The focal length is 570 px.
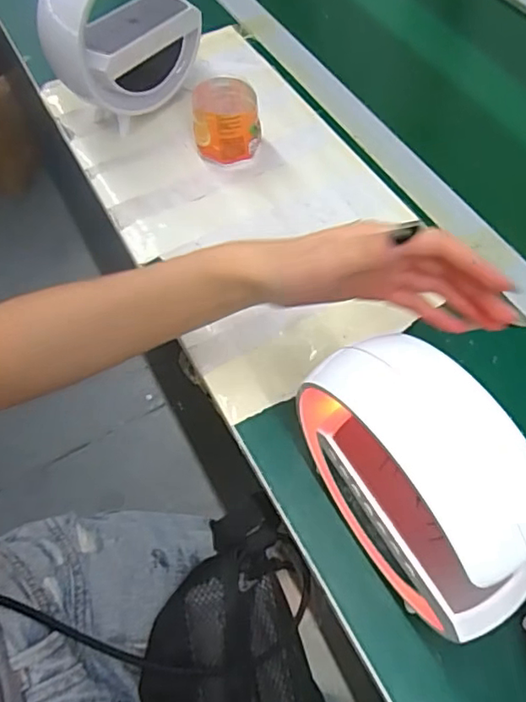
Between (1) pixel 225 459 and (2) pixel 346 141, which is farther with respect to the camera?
(1) pixel 225 459

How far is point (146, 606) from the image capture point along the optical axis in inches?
19.63

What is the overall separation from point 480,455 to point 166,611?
33.8cm

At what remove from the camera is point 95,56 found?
492 millimetres

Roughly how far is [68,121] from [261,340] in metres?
0.326

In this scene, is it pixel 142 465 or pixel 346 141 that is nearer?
pixel 346 141

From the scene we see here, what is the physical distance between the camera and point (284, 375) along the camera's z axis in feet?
1.459

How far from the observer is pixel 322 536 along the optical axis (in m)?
0.389

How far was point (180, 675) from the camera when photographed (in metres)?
0.458

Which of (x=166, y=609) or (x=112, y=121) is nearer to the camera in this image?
(x=166, y=609)

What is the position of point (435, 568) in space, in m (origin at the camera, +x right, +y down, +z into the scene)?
(0.087, 0.103, 0.291)

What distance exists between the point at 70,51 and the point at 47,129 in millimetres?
951

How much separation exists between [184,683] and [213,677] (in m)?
0.021

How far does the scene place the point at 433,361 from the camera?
26.9cm

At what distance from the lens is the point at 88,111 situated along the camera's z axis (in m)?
0.572

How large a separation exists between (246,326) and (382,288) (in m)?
0.143

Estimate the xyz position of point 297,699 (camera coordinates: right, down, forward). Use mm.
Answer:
(30, 253, 468)

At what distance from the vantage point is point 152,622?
1.619 ft

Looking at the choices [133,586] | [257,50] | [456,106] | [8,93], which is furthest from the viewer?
[8,93]

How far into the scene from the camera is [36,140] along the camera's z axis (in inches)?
54.78

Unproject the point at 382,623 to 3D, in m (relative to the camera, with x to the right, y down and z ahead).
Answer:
(0.075, 0.161, 0.369)

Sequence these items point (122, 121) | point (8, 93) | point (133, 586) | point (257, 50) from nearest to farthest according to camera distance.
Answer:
point (133, 586) < point (122, 121) < point (257, 50) < point (8, 93)

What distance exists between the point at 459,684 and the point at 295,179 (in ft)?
1.349
